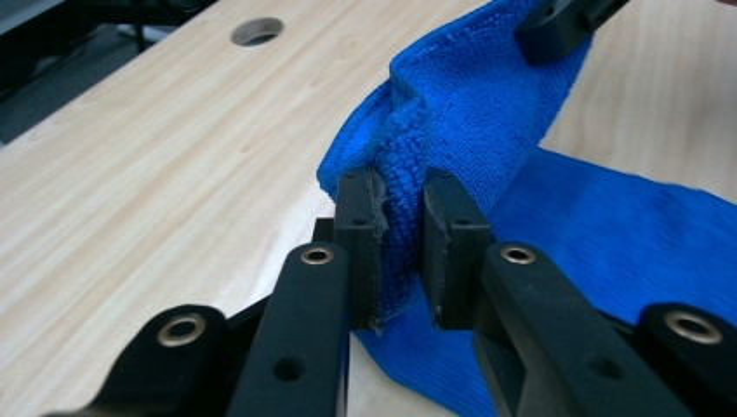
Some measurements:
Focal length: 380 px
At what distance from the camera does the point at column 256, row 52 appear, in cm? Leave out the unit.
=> 32.5
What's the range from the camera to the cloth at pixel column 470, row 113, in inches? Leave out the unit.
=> 5.1
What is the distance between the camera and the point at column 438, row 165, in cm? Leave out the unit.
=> 11.5
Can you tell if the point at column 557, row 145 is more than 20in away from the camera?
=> nope
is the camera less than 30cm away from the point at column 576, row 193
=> yep
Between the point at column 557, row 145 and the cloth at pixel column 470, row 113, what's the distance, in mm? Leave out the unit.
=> 125
